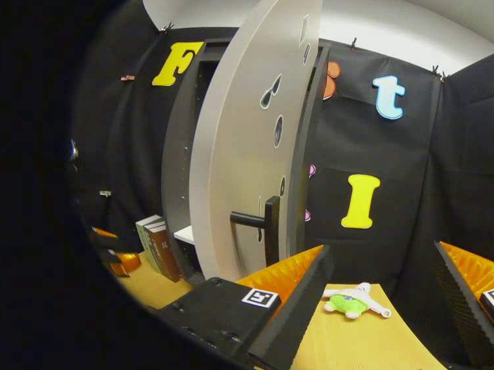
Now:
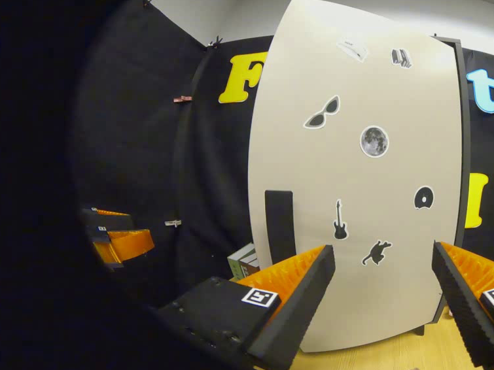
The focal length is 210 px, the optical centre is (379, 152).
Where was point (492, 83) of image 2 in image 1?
[400, 90]
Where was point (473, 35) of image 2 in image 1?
[404, 43]
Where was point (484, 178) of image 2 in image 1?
[375, 181]
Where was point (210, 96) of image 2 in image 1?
[147, 78]
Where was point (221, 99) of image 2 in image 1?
[154, 81]
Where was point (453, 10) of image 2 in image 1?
[389, 18]
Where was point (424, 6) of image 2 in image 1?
[360, 12]
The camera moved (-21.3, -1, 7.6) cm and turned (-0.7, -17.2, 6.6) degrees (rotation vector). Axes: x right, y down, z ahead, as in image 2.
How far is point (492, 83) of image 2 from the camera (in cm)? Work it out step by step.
In image 1: (400, 90)
Lens distortion: too large to triangulate
Estimated depth ≈ 101.1 cm
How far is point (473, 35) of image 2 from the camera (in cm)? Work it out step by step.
In image 1: (404, 43)
Lens distortion: too large to triangulate
Estimated depth ≈ 110.1 cm
